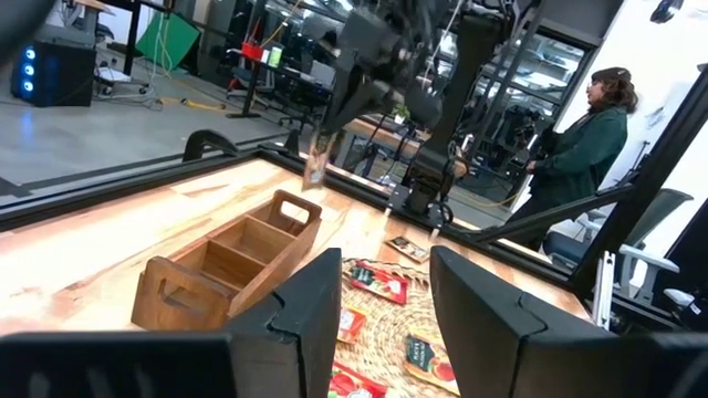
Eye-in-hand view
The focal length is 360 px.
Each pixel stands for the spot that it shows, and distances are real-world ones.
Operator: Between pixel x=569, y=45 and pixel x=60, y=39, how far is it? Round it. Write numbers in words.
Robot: fifteen feet
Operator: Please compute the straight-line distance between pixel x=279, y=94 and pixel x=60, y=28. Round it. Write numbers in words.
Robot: seven feet
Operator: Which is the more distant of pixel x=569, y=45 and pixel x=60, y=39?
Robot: pixel x=569, y=45
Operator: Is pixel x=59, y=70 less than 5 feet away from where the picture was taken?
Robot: no
